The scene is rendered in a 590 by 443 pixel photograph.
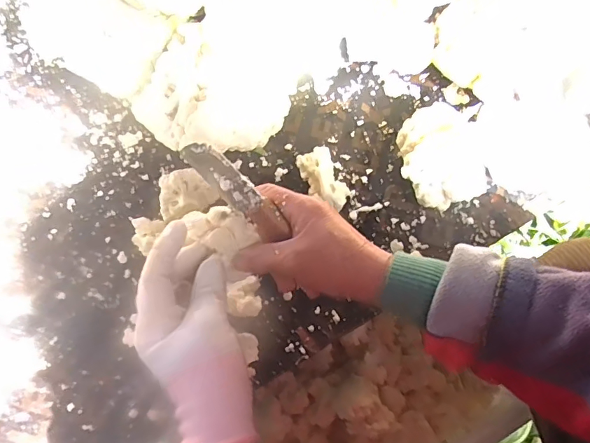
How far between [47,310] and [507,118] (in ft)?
2.707

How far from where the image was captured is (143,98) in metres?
0.447

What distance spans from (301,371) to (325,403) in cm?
5.6

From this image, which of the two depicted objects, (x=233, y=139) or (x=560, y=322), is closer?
(x=560, y=322)

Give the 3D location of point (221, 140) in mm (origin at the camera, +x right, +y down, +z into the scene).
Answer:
(-70, -77, 429)

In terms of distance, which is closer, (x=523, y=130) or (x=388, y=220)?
(x=388, y=220)

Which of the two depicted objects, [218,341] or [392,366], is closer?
[218,341]

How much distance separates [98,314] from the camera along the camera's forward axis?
0.446 meters

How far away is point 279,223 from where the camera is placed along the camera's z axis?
35.0 cm

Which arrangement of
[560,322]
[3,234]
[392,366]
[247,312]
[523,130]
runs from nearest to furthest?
[560,322] < [247,312] < [3,234] < [392,366] < [523,130]

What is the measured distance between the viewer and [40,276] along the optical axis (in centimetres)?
46.0

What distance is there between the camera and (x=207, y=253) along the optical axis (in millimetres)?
363

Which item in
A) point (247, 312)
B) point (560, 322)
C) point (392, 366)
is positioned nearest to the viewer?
point (560, 322)

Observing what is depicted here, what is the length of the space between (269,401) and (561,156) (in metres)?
0.649

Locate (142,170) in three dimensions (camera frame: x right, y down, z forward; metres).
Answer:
(-0.164, -0.055, 0.489)

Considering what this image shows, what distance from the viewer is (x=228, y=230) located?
0.360 m

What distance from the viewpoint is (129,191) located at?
19.00 inches

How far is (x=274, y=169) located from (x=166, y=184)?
0.114 metres

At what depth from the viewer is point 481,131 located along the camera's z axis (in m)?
0.897

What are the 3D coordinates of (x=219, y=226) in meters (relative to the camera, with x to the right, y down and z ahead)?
(-0.060, 0.004, 0.361)

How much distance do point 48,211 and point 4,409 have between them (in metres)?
0.193

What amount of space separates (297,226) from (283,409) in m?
0.271

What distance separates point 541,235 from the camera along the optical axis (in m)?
0.762
